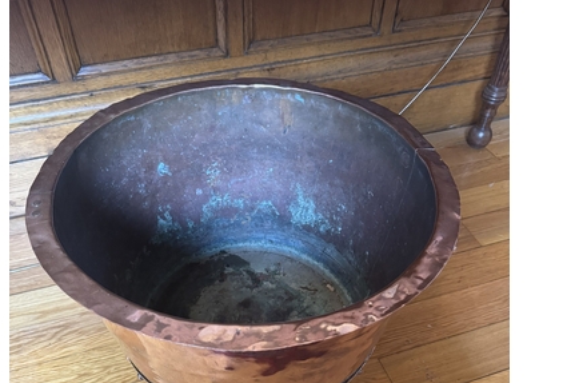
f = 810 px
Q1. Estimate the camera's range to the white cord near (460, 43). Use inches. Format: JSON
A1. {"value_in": 60.8}

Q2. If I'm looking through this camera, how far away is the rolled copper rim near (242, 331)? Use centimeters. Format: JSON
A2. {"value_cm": 89.1}

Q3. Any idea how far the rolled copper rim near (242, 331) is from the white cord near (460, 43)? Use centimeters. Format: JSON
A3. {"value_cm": 90.2}

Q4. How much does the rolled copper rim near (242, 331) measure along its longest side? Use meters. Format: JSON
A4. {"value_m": 0.485}

